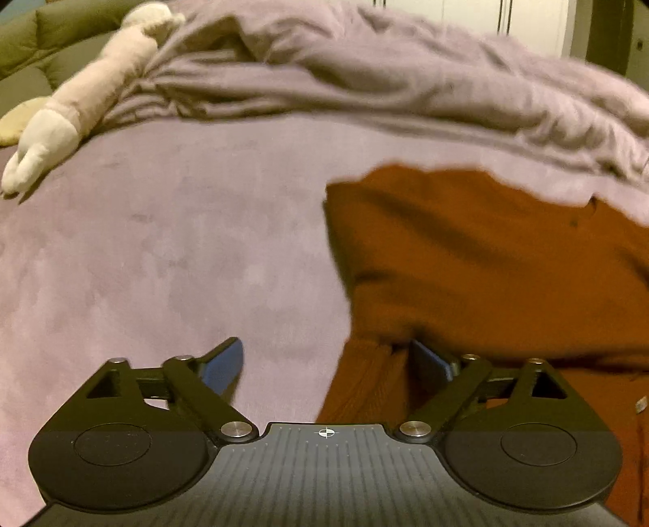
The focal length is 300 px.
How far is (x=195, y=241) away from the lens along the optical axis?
24.2 centimetres

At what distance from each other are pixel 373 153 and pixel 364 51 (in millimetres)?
217

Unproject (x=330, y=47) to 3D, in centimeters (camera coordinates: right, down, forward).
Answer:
(0.8, -36.0, 40.3)

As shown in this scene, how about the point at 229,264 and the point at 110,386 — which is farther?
the point at 229,264

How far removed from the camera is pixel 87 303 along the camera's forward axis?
7.61 inches

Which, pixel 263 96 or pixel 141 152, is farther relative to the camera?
pixel 263 96

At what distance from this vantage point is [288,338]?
182 millimetres

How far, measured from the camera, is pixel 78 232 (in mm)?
256

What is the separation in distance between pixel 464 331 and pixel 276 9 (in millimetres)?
752

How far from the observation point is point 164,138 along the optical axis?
413 mm

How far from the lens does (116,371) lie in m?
0.077

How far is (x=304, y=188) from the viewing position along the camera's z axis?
29.4 cm

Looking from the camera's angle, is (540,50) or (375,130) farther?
(540,50)

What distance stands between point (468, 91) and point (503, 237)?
11.79 inches

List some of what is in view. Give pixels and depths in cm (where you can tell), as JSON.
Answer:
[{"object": "small cardigan", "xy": [507, 264], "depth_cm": 18.5}, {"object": "long cream plush toy", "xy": [81, 110]}, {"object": "mauve bedsheet", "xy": [162, 251], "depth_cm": 23.4}, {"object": "rumpled lilac duvet", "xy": [406, 81], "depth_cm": 37.9}, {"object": "green cushioned headboard", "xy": [53, 49]}]

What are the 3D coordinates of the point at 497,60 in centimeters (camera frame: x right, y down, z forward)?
(34.3, -41.3, 42.7)

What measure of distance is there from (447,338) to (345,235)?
0.346 ft

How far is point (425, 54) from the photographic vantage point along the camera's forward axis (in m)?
0.407
